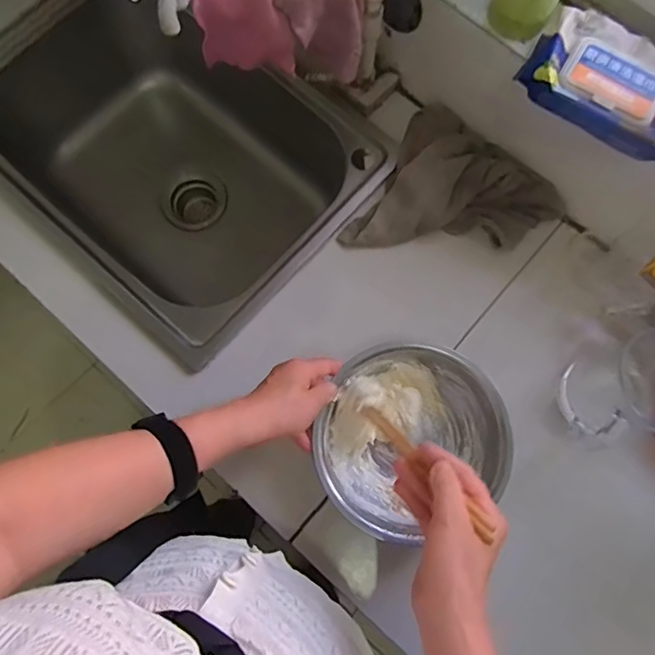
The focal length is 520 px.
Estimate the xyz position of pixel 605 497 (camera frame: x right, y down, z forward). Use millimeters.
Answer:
(344, 210, 635)

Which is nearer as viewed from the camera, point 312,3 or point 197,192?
point 312,3

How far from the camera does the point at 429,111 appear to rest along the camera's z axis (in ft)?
2.249

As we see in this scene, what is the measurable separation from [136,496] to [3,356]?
4.221ft

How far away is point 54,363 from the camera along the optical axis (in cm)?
146.2

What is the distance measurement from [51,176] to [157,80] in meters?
0.243

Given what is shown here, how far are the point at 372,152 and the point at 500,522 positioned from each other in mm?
498

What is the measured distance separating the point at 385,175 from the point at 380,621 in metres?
0.527

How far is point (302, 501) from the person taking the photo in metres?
0.626

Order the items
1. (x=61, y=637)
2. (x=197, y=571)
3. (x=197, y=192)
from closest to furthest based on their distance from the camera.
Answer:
(x=61, y=637), (x=197, y=571), (x=197, y=192)

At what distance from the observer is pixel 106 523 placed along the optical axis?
382mm

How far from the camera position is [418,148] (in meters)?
0.663

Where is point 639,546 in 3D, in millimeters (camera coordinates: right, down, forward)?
(372, 261, 612)

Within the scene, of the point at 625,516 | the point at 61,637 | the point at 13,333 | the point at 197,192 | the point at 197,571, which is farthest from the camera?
the point at 13,333

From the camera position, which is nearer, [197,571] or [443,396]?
[197,571]

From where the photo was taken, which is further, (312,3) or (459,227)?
(459,227)

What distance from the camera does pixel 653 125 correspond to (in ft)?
1.637

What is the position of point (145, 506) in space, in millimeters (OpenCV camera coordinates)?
(-143, 140, 406)

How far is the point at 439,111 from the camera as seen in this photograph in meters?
0.687

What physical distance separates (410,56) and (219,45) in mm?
255

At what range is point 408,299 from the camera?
640 mm

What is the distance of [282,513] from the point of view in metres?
0.611

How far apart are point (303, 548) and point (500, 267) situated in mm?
412
